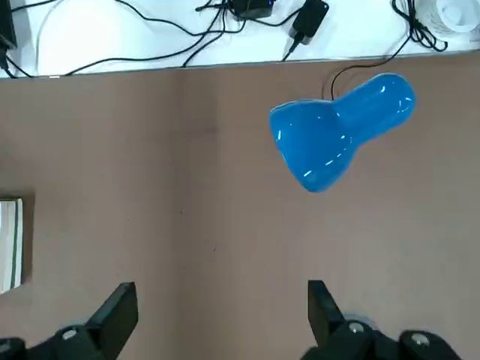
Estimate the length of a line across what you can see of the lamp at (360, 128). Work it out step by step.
Physical size ~ 12.6 cm
Edge pixels: (281, 153), (410, 114)
Apparent size = sqrt((410 - 281)**2 + (153 - 114)**2) = 135 px
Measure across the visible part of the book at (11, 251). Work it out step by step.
Physical size ~ 16.7 cm
Edge pixels: (11, 199), (11, 288)
Apparent size = 288 - 199 = 89 px
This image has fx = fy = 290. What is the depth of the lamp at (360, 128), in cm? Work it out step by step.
Depth = focal length * physical size / apparent size = 290 * 12.6 / 135 = 27.1 cm
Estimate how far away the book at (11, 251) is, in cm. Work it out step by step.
Depth = focal length * physical size / apparent size = 290 * 16.7 / 89 = 54.4 cm
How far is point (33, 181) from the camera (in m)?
0.577
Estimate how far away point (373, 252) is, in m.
0.591
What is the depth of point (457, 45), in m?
0.639
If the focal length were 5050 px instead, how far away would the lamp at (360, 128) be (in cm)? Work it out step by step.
Depth = focal length * physical size / apparent size = 5050 * 12.6 / 135 = 471.3 cm
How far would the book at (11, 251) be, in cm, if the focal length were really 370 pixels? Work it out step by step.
Depth = focal length * physical size / apparent size = 370 * 16.7 / 89 = 69.4 cm
